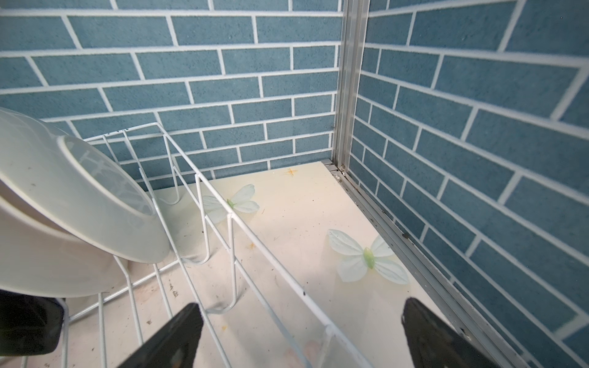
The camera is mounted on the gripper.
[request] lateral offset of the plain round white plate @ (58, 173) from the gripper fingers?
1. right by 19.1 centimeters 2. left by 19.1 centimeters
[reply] 2. left by 19.1 centimeters
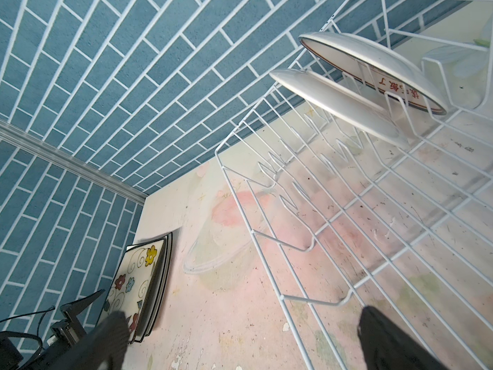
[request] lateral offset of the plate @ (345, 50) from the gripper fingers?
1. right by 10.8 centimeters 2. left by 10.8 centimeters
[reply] 1. right by 10.8 centimeters
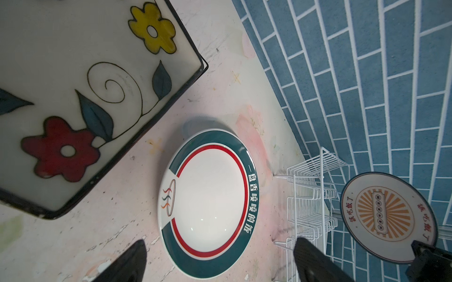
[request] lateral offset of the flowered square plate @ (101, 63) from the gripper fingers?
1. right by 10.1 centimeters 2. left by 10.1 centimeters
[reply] 2. left by 10.1 centimeters
